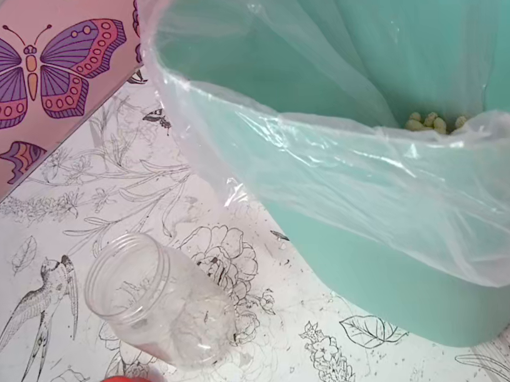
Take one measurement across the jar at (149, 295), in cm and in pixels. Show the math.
True size ≈ 13.5 cm
Endpoints: (91, 267), (233, 336)
Apparent size = sqrt((233 - 91)^2 + (336 - 267)^2) = 158 px
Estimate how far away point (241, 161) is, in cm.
19.7
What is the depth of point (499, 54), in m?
0.321
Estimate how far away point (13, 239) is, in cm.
54.9
